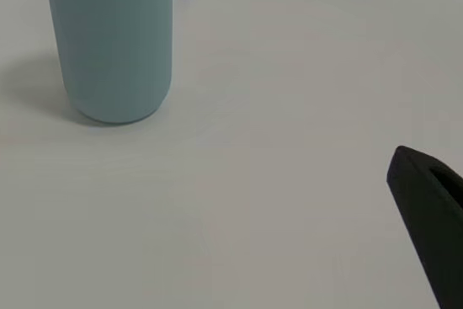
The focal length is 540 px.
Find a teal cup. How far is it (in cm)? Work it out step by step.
Position in the image: (118, 23)
Edges: (53, 20), (170, 18)
Size in pixels = √((170 − 53)² + (20 − 18)²) = 117 px
Actual size ≈ 6.5 cm
Depth = focal length × actual size ÷ size in pixels = 540 × 6.5 ÷ 117 = 30.0 cm
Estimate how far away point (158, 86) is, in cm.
33.1
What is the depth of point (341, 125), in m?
0.326
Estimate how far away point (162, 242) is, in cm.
25.9
